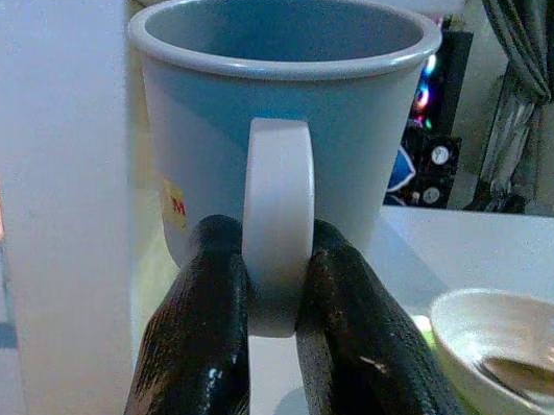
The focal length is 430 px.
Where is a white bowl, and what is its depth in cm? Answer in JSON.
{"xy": [477, 322], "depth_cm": 35.2}
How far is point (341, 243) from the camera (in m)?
0.079
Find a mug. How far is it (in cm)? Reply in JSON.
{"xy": [280, 93], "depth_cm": 8.8}
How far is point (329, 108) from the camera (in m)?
0.091
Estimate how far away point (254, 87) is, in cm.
8.9
